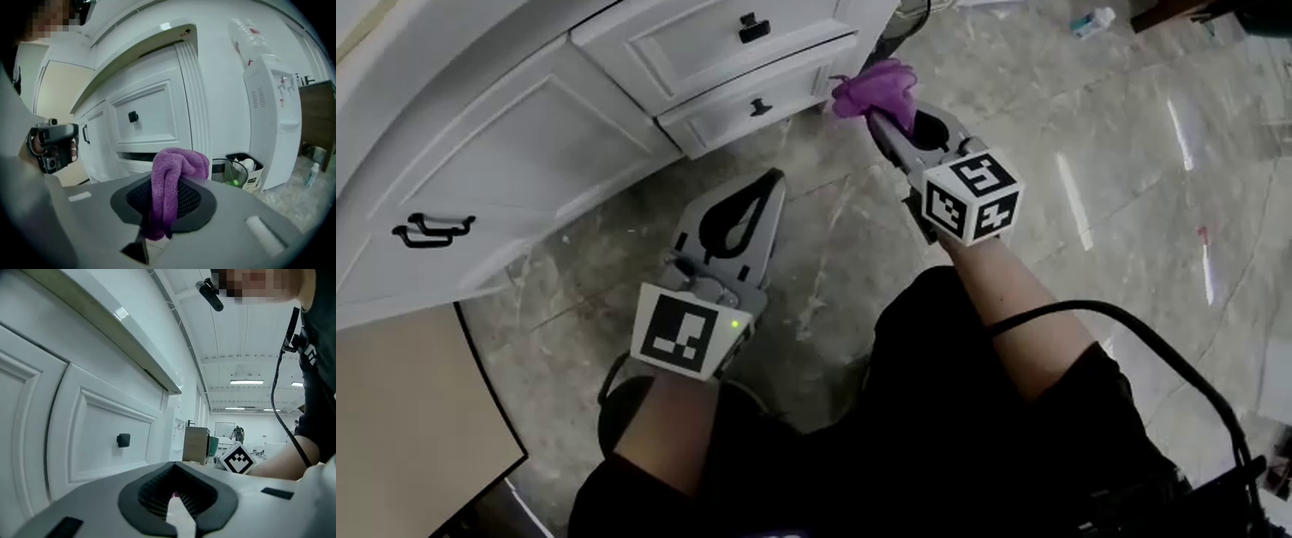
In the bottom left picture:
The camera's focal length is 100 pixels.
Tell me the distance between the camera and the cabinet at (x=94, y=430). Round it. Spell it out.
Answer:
Fifteen centimetres.
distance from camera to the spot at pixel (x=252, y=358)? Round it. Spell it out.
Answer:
Two hundred twenty centimetres.
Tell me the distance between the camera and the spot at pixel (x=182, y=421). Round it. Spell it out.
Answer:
One hundred one centimetres.
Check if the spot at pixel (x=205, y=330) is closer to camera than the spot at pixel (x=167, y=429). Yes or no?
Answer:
No.
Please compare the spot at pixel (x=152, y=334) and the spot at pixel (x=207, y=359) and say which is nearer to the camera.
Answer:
The spot at pixel (x=152, y=334).
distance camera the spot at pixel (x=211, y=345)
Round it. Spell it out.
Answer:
Two hundred forty centimetres.
